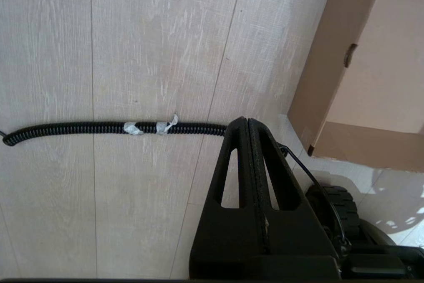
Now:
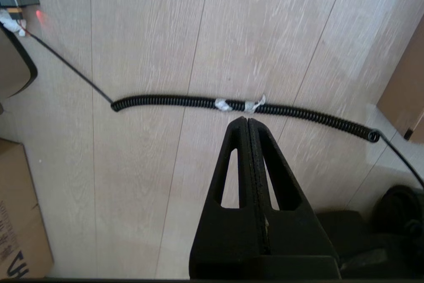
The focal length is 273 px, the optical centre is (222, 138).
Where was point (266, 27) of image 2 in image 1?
[166, 46]
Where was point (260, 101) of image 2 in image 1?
[172, 122]
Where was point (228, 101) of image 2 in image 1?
[138, 124]
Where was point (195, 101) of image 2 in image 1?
[102, 127]
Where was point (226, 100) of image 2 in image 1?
[136, 123]
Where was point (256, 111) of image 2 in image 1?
[169, 132]
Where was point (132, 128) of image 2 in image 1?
[37, 160]
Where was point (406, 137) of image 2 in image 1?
[309, 152]
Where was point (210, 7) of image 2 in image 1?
[100, 27]
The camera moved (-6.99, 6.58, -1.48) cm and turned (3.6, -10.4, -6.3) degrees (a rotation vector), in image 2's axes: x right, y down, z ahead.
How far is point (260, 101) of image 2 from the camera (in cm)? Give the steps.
In image 1: (172, 122)
Lens distortion: small
Corrected for the turn = (172, 122) rotated by (-3.6, 10.4, 6.3) degrees = (223, 137)
Disparity in x = 223 - 260 = -37 px
Pixels from centre = 223 - 222 = 1 px
Depth = (focal length × move right - pixels from centre × move ahead) / disparity = (273 × (-6.99) - 1 × (-1.48)) / (-37) = (-1908.27 - (-1.48)) / (-37) = -1906.79 / (-37) = 51.5 cm
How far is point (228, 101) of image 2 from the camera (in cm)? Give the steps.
In image 1: (138, 124)
Lens distortion: small
Corrected for the turn = (138, 124) rotated by (-3.6, 10.4, 6.3) degrees = (191, 135)
Disparity in x = 191 - 228 = -37 px
Pixels from centre = 191 - 222 = -31 px
Depth = (focal length × move right - pixels from centre × move ahead) / disparity = (273 × (-6.99) - (-31) × (-1.48)) / (-37) = (-1908.27 - 45.88) / (-37) = -1954.15 / (-37) = 52.8 cm
